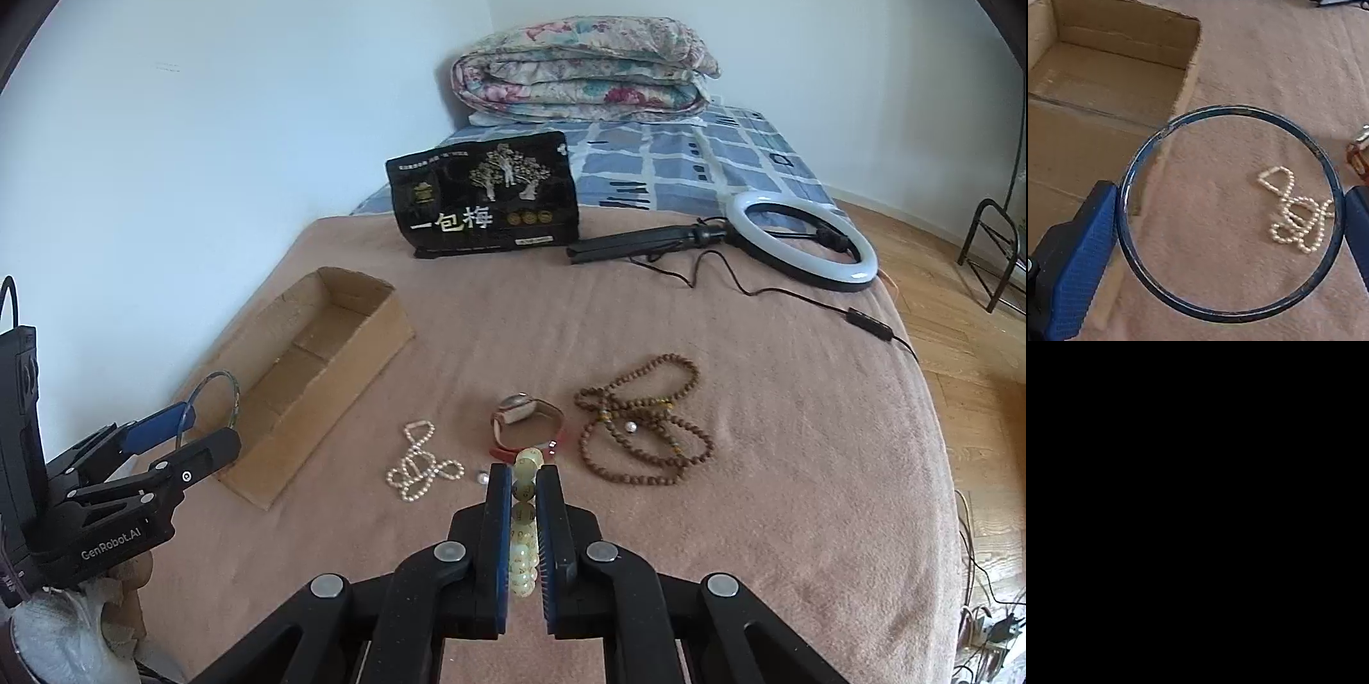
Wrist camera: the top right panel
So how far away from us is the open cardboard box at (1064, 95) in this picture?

33.3cm

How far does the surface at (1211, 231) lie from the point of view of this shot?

28.1cm

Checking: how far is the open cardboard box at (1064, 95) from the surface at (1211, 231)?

17.7cm

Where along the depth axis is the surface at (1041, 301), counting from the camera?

7.4cm

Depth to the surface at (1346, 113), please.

34.9cm

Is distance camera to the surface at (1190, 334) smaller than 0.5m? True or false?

true

